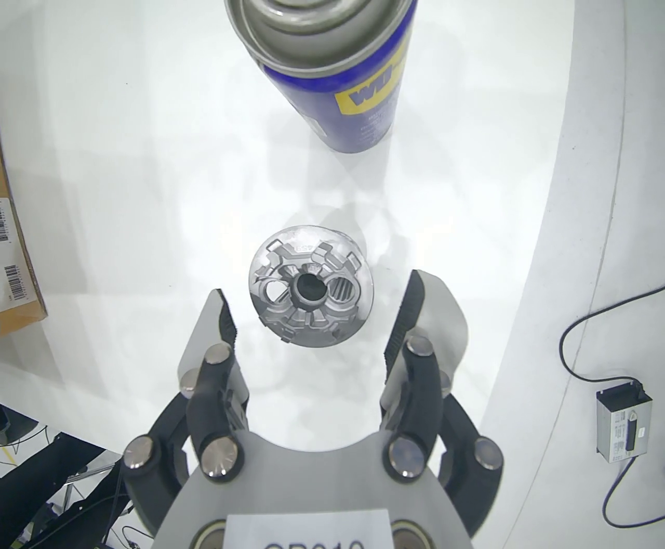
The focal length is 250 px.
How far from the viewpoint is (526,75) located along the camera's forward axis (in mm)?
110

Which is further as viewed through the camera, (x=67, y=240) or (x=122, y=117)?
(x=67, y=240)

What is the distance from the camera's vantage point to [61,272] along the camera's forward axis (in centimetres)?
22.5

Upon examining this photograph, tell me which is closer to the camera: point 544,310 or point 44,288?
point 44,288

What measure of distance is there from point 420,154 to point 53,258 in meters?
0.316

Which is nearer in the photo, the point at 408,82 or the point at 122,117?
the point at 408,82

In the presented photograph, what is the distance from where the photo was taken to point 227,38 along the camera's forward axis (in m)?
0.135

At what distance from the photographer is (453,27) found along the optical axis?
0.111 metres

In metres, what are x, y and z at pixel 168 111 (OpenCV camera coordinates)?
(-0.099, -0.110, 0.156)

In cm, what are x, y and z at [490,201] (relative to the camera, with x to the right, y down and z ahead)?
(9.4, -4.3, 13.3)

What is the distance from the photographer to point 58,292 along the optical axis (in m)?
0.234

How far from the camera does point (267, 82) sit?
139 millimetres

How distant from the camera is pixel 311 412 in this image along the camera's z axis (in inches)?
8.32

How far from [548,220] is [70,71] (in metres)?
0.820

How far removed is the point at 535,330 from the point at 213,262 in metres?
0.808

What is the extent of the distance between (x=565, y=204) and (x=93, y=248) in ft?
2.750

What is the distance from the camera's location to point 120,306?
0.221m
